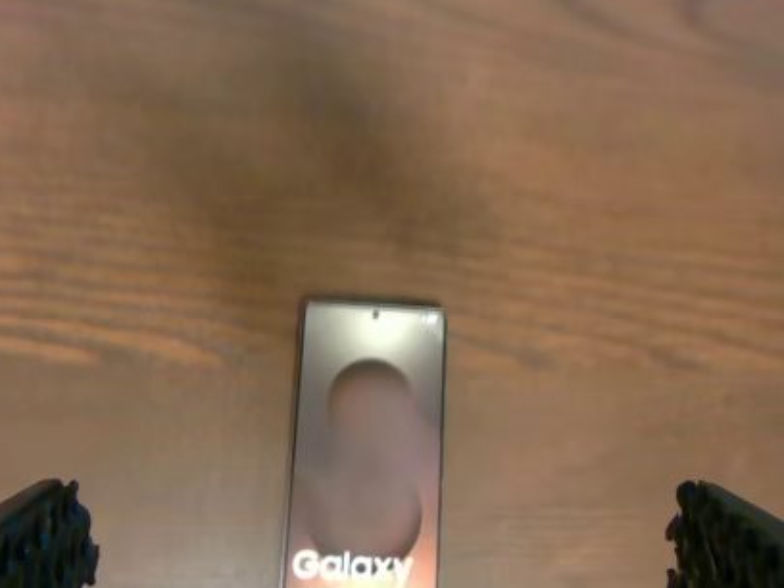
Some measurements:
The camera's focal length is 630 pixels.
The phone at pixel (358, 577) lies ahead of the gripper tips, along the gripper axis, by 14.2 cm.
Laterally, the phone lies away from the gripper tips by 1.6 cm to the left.
The vertical component of the phone's offset from the gripper axis, in the wrist image, is 18.4 cm down.
